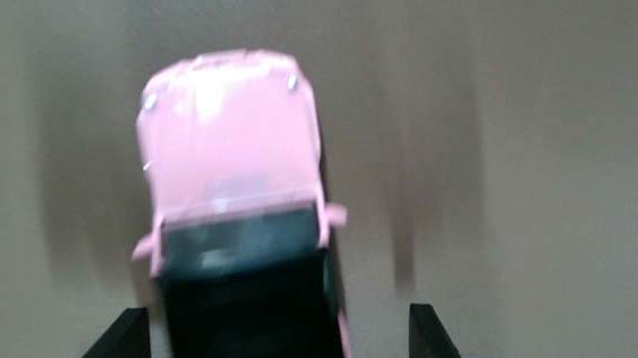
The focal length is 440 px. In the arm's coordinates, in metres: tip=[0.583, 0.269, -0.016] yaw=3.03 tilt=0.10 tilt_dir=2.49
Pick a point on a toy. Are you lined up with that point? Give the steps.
Toy: at (232, 167)
Going straight down, the gripper lands at: (281, 314)
Error right in the image ≈ -0.013 m
Error up in the image ≈ 0.061 m
Image right, in the arm's axes = (cos(yaw), sin(yaw)) = (cos(3.03), sin(3.03)) = (-0.994, 0.111)
Image up, in the arm's axes = (-sin(yaw), cos(yaw)) = (-0.111, -0.994)
Move = error right · image right + error up · image up = -0.013 · (-0.994, 0.111) + 0.061 · (-0.111, -0.994) = (0.006, -0.062) m
Target = tip + move = (0.583, 0.269) + (0.006, -0.062) = (0.589, 0.207) m
Distance to move = √(0.006² + (-0.062)²) = 0.062 m
Lined up (within 0.02 m)? 0.062 ≥ 0.02, so no
